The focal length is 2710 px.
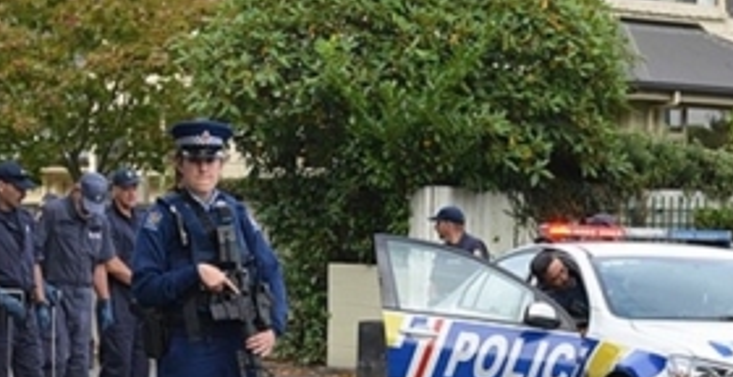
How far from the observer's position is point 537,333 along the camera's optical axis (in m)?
15.4

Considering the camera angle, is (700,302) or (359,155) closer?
(700,302)

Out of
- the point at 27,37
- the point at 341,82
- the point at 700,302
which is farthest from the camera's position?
the point at 27,37

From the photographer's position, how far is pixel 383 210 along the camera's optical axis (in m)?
27.4

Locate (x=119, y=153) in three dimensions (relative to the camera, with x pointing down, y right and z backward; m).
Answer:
(-0.44, -3.09, -33.78)

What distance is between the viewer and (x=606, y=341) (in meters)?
15.0

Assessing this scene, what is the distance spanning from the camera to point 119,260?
59.4 ft

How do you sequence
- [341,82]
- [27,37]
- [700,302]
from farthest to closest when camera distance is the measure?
[27,37] > [341,82] > [700,302]

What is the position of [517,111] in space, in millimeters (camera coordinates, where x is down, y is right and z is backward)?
(-758, 1479, -26758)

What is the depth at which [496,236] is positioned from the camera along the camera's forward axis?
2733 cm

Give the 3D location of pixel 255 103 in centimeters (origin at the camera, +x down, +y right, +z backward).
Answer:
(-85, -111, -2697)

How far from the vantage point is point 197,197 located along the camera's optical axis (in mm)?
10751

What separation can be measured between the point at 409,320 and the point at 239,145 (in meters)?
12.4

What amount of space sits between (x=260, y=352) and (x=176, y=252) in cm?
54

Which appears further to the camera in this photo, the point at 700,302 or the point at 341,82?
the point at 341,82

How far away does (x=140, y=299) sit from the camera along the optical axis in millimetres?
10634

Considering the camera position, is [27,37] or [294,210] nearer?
[294,210]

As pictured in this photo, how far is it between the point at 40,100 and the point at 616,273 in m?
17.6

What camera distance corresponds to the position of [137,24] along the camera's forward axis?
109 ft

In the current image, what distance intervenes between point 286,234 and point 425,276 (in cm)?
1224

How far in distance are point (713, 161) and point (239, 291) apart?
19.8 meters

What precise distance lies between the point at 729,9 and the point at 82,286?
27.5 meters

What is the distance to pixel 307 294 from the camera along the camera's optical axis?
27.7 metres
